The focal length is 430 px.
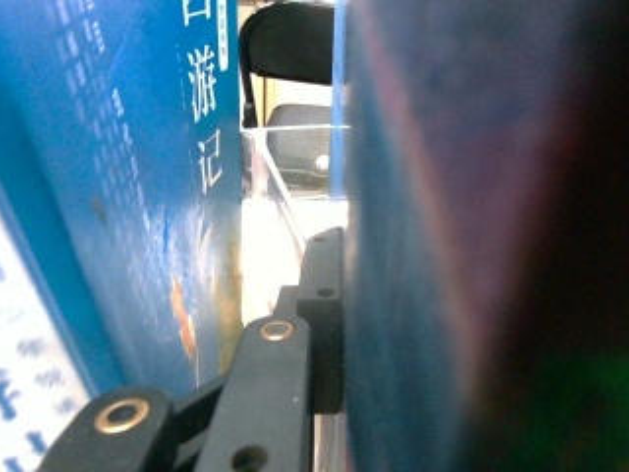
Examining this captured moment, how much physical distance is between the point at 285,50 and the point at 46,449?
0.87m

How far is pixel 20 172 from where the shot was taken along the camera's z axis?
0.143 ft

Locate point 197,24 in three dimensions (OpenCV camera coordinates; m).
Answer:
(-0.040, -0.073, 0.148)

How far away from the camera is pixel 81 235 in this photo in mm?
54

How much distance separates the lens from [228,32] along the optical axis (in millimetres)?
185

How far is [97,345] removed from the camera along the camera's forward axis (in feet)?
0.19

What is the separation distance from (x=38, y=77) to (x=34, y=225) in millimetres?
16

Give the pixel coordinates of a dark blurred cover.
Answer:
(433, 246)

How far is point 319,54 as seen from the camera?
844 mm

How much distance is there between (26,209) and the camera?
46mm

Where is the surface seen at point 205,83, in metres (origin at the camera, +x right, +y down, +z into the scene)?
(-0.041, -0.058, 0.163)

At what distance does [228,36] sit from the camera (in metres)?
0.18

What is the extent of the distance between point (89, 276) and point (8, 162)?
0.058 feet

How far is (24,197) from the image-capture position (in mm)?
45
